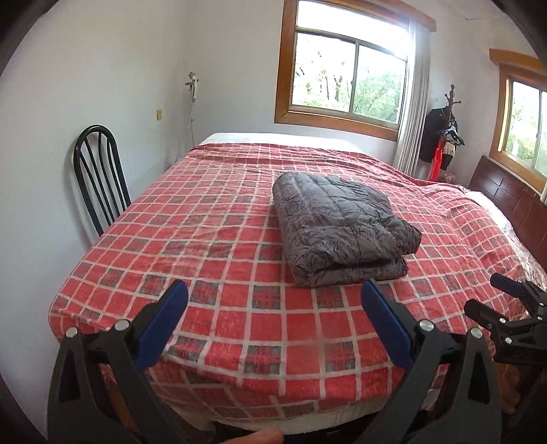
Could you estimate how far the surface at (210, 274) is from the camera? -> 31.9cm
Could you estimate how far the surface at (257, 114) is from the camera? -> 184.0cm
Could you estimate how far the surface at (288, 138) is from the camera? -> 117.9cm
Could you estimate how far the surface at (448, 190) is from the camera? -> 67.7cm
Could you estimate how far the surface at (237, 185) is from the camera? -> 59.2cm
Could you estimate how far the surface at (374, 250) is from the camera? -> 26.2cm
